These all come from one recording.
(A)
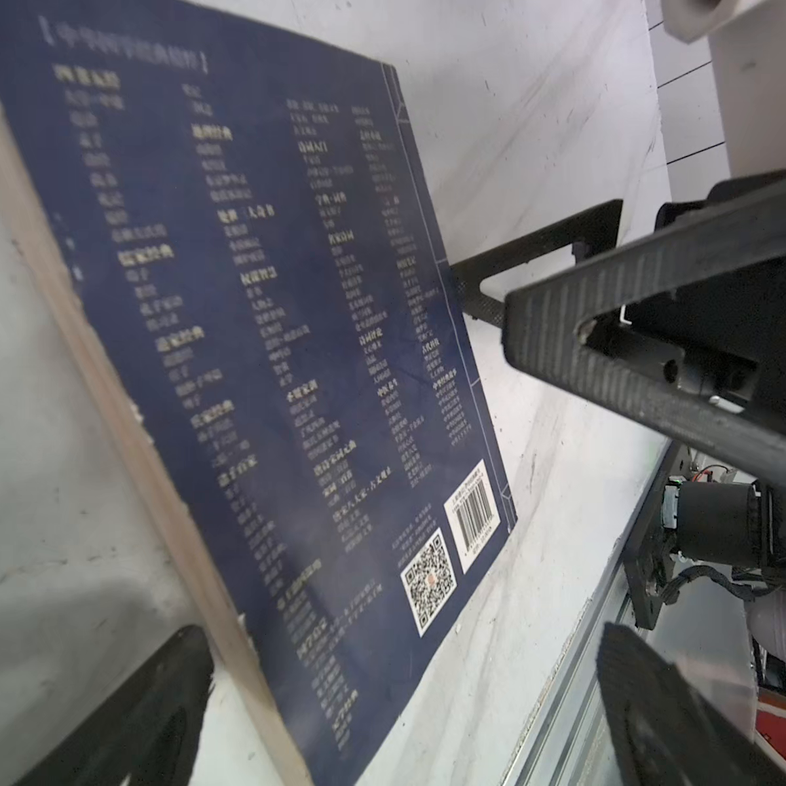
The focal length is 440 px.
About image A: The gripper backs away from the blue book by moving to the right.
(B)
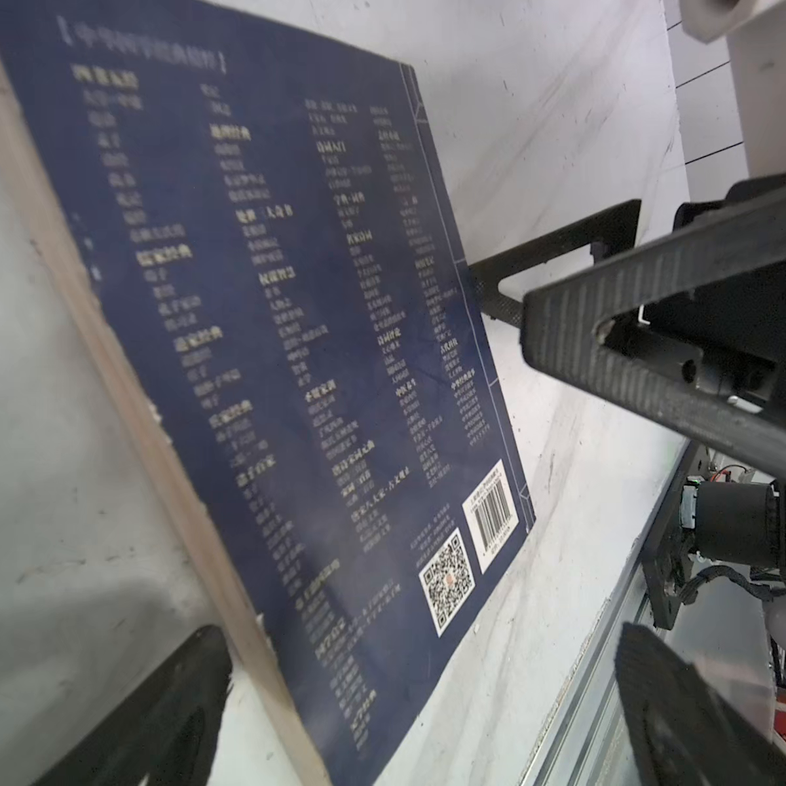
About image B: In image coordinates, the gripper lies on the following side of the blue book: right.
